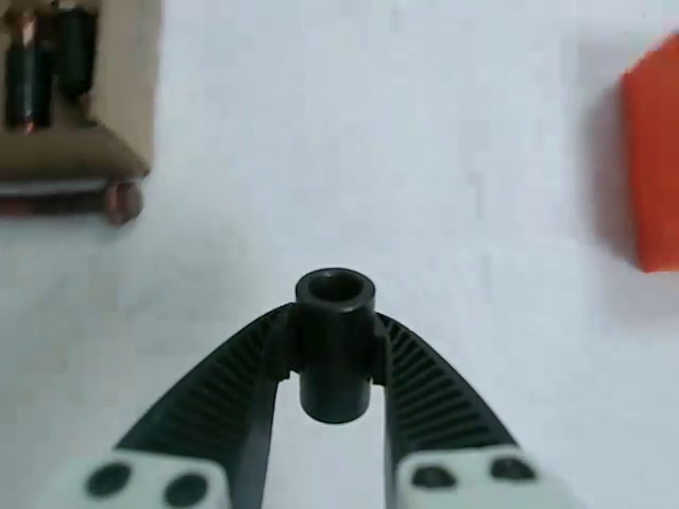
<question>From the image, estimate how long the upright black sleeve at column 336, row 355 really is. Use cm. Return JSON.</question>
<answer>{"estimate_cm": 4.3}</answer>
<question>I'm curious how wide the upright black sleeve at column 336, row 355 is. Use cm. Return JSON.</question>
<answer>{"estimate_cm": 2.6}</answer>
